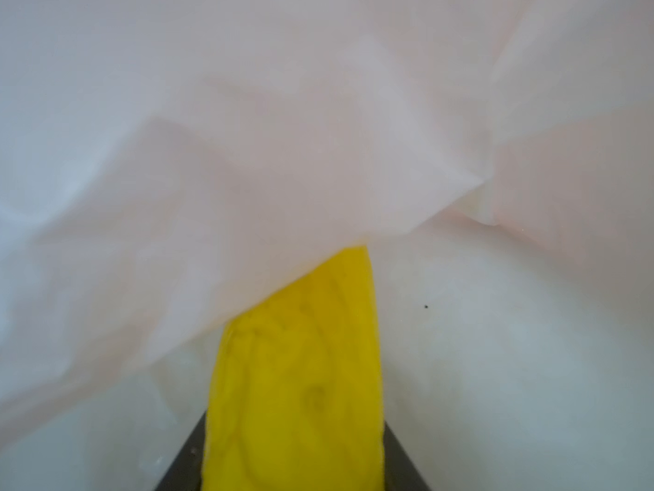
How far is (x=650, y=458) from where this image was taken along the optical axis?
12.7cm

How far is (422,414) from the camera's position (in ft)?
0.40

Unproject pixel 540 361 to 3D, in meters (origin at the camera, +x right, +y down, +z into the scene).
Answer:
(0.085, 0.044, 0.141)

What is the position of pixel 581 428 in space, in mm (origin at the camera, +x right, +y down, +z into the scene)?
(91, 62, 129)

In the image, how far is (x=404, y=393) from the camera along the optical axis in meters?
0.12

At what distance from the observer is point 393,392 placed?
0.12 m

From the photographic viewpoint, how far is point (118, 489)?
0.302 ft

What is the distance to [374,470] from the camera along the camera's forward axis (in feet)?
0.22

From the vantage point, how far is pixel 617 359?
0.480 feet

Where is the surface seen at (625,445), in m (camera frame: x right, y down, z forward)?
(0.104, 0.066, 0.128)

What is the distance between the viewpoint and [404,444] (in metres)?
0.12

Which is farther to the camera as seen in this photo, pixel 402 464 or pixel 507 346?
pixel 507 346

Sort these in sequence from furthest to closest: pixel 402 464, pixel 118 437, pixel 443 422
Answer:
pixel 443 422 > pixel 118 437 > pixel 402 464

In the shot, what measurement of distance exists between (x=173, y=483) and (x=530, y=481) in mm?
116

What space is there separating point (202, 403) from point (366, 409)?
2.58 inches

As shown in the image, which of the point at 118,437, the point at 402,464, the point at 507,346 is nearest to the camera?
the point at 402,464

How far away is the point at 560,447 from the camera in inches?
4.87

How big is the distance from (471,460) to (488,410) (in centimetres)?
1.8

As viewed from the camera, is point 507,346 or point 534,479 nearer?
point 534,479

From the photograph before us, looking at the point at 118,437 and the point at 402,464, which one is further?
the point at 118,437

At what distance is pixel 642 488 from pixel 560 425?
2.6cm

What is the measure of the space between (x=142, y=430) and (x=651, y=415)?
0.19 metres
